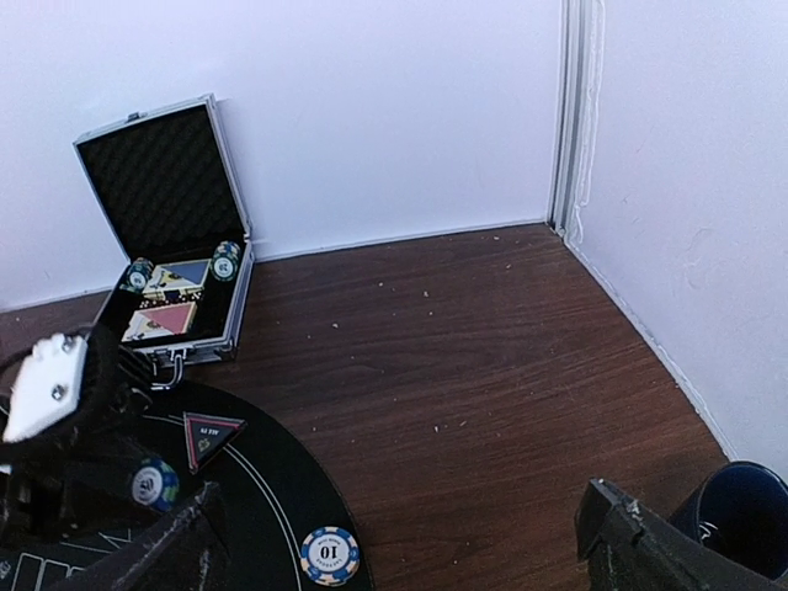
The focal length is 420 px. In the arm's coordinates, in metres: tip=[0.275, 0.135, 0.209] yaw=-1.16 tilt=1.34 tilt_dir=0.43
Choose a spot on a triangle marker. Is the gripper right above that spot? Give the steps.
Triangle marker: pixel (209, 434)
Going straight down, the gripper lands: below the image
Error right in the image ≈ -0.193 m
Error up in the image ≈ 0.152 m
Image right, in the arm's axes = (cos(yaw), sin(yaw)) = (cos(-1.16), sin(-1.16)) = (0.399, -0.917)
Image up, in the arm's axes = (-sin(yaw), cos(yaw)) = (0.917, 0.399)
Move = error right · image right + error up · image up = -0.193 · (0.399, -0.917) + 0.152 · (0.917, 0.399) = (0.062, 0.238) m
Target = tip + move = (0.275, 0.135) + (0.062, 0.238) = (0.337, 0.373) m
Length of the move = √(0.062² + 0.238²) = 0.246 m
Lined up (within 0.02 m)? 0.246 ≥ 0.02, so no
